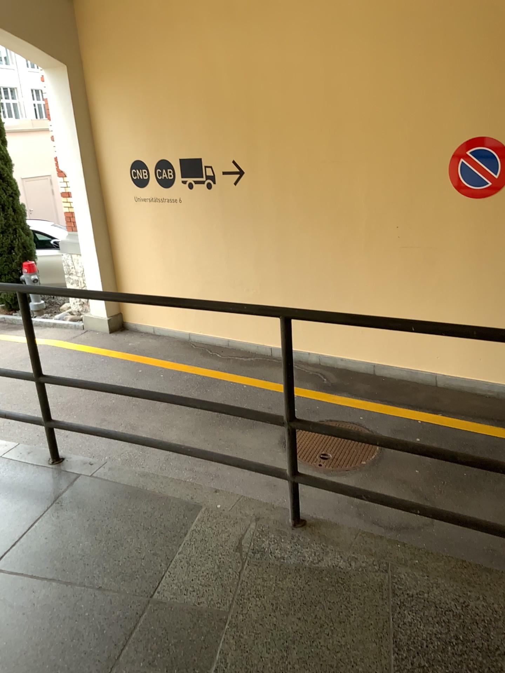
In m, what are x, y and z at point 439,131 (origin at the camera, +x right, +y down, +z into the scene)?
(1.63, -1.72, 4.87)

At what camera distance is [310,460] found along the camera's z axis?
4.36 meters

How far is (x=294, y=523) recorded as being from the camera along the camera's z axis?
2297mm

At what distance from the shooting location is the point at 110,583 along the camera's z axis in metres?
2.06

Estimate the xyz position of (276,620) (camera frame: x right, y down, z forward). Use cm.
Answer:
(8, 97, 186)

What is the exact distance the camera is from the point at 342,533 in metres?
2.23

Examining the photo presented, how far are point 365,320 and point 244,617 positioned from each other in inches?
43.3

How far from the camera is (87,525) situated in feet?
7.76

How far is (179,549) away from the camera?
221cm

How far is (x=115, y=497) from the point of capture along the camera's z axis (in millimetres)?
2547

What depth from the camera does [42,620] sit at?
1.92m

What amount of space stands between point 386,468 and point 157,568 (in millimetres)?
2423

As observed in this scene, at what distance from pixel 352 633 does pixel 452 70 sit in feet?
14.4

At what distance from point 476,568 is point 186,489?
1260 mm

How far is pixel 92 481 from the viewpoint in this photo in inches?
106

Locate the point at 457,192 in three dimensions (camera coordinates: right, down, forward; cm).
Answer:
(178, -118, 483)

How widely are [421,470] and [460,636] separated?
90.7 inches
